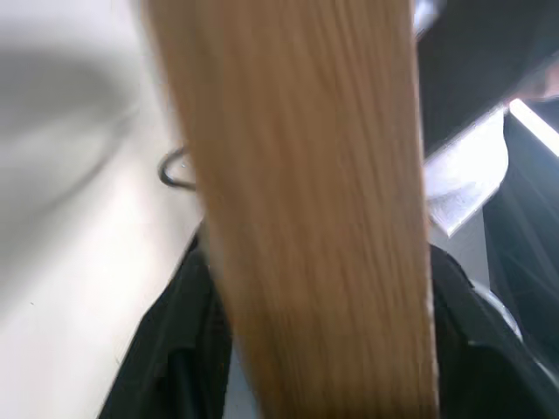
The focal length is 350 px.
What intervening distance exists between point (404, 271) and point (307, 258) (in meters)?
0.016

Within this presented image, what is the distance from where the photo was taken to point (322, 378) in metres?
0.061

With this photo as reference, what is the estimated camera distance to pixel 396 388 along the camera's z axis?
0.198 feet

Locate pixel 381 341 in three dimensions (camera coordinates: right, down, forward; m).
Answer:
(0.017, 0.022, 0.058)

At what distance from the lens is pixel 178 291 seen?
0.233 ft

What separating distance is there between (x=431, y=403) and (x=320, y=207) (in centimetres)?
4.1

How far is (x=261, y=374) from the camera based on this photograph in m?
0.062

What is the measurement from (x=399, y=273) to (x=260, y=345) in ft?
0.089

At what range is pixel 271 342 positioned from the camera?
0.199ft

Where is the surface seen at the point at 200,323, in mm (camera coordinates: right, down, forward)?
(-15, 22, 66)

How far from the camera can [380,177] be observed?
0.055 metres

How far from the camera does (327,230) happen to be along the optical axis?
56 mm

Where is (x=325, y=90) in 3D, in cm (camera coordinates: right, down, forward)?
(0.7, -1.9, 5.3)

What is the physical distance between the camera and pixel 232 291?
0.060 m

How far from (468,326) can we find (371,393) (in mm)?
21

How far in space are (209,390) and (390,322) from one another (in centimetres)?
3.8

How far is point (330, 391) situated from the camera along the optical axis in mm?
61
